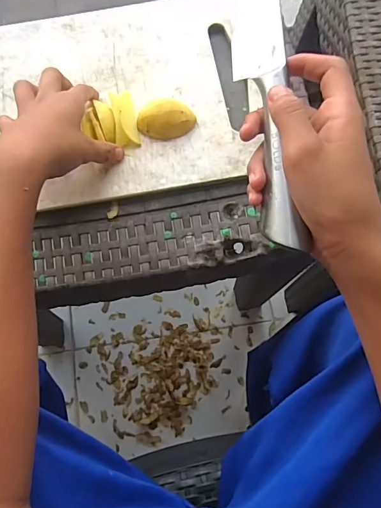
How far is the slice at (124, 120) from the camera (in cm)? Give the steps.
Opposite edges: (122, 91), (132, 147)
Real size ≈ 5.8 cm
Apparent size = √((132 − 122)² + (147 − 91)²) = 57 px
Focal length ≈ 410 px
Depth = focal length × real size ÷ apparent size = 410 × 5.8 ÷ 57 = 41.7 cm
